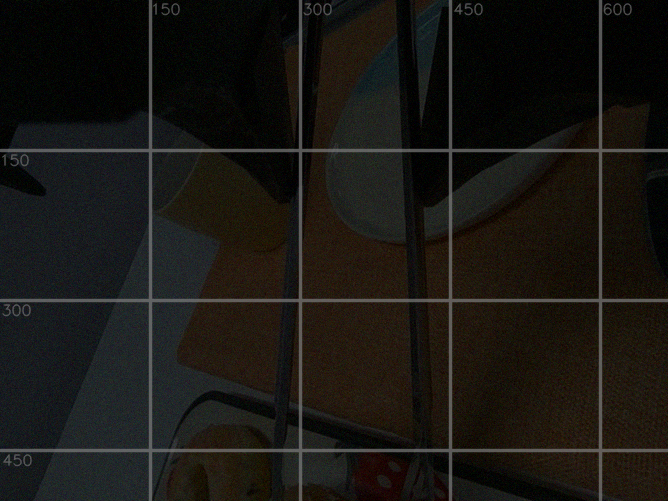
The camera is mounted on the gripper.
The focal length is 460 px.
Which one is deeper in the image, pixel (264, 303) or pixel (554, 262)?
pixel (264, 303)

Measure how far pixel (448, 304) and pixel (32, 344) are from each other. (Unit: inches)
approximately 25.7 inches

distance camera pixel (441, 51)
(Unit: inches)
approximately 4.6 inches

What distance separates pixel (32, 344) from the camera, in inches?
approximately 25.8 inches

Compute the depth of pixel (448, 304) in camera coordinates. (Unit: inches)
approximately 9.5 inches

